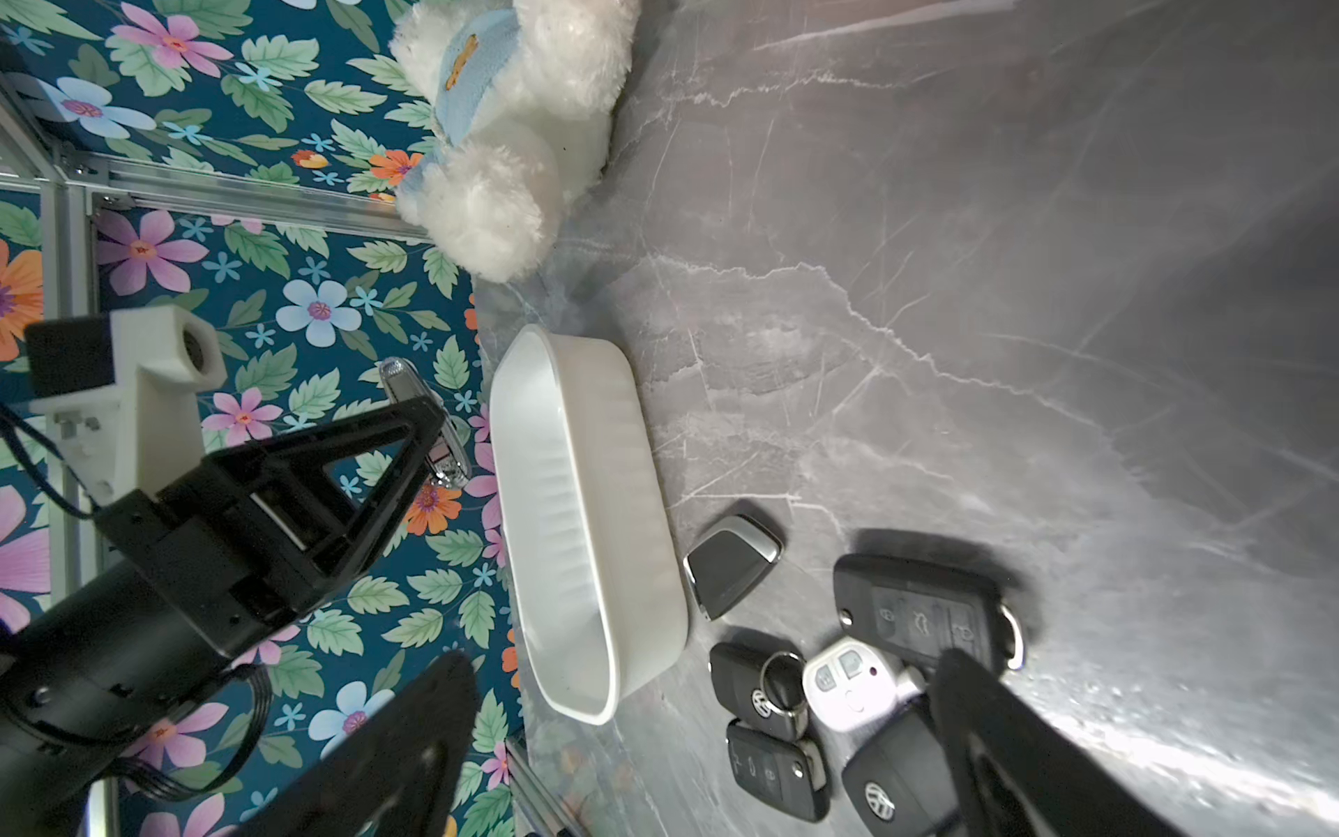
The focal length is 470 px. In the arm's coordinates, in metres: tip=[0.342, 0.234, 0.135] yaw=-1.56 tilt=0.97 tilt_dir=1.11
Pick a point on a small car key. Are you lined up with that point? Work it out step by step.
Small car key: pixel (918, 608)
Spot straight below the gripper: (965, 542)
Gap right in the image: about -0.009 m
Gap up in the image: about -0.023 m
Image right, in the arm's axes = (cos(yaw), sin(yaw)) = (cos(-1.56), sin(-1.56)) = (0.011, -1.000)
Image up, in the arm's axes = (-sin(yaw), cos(yaw)) = (1.000, 0.011)
Move = gap right * image right + gap up * image up = -0.009 * (0.011, -1.000) + (-0.023) * (1.000, 0.011) = (-0.023, 0.009) m
Target = tip + move = (0.342, 0.234) + (-0.023, 0.009) = (0.319, 0.243) m
Distance to move = sqrt((-0.023)^2 + 0.009^2) = 0.025 m
Lined up (within 0.02 m)? 0.025 >= 0.02, so no
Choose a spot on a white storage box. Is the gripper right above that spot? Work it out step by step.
White storage box: pixel (602, 605)
Spot straight below the gripper: (965, 542)
Gap right in the image: about -0.158 m
Gap up in the image: about -0.064 m
Image right, in the arm's axes = (cos(yaw), sin(yaw)) = (cos(-1.56), sin(-1.56)) = (0.011, -1.000)
Image up, in the arm's axes = (-sin(yaw), cos(yaw)) = (1.000, 0.011)
Move = gap right * image right + gap up * image up = -0.158 * (0.011, -1.000) + (-0.064) * (1.000, 0.011) = (-0.066, 0.157) m
Target = tip + move = (0.342, 0.234) + (-0.066, 0.157) = (0.276, 0.391) m
Distance to move = sqrt((-0.066)^2 + 0.157^2) = 0.170 m
Lined up (within 0.02 m)? 0.170 >= 0.02, so no
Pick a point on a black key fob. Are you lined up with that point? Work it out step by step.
Black key fob: pixel (778, 768)
Spot straight below the gripper: (965, 542)
Gap right in the image: about -0.074 m
Gap up in the image: about -0.126 m
Image right, in the arm's axes = (cos(yaw), sin(yaw)) = (cos(-1.56), sin(-1.56)) = (0.011, -1.000)
Image up, in the arm's axes = (-sin(yaw), cos(yaw)) = (1.000, 0.011)
Move = gap right * image right + gap up * image up = -0.074 * (0.011, -1.000) + (-0.126) * (1.000, 0.011) = (-0.127, 0.073) m
Target = tip + move = (0.342, 0.234) + (-0.127, 0.073) = (0.215, 0.307) m
Distance to move = sqrt((-0.127)^2 + 0.073^2) = 0.146 m
Lined up (within 0.02 m)? 0.146 >= 0.02, so no
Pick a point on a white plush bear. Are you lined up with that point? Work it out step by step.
White plush bear: pixel (485, 201)
Spot straight below the gripper: (965, 542)
Gap right in the image: about -0.182 m
Gap up in the image: about 0.137 m
Image right, in the arm's axes = (cos(yaw), sin(yaw)) = (cos(-1.56), sin(-1.56)) = (0.011, -1.000)
Image up, in the arm's axes = (-sin(yaw), cos(yaw)) = (1.000, 0.011)
Move = gap right * image right + gap up * image up = -0.182 * (0.011, -1.000) + 0.137 * (1.000, 0.011) = (0.135, 0.184) m
Target = tip + move = (0.342, 0.234) + (0.135, 0.184) = (0.477, 0.418) m
Distance to move = sqrt(0.135^2 + 0.184^2) = 0.228 m
Lined up (within 0.02 m)? 0.228 >= 0.02, so no
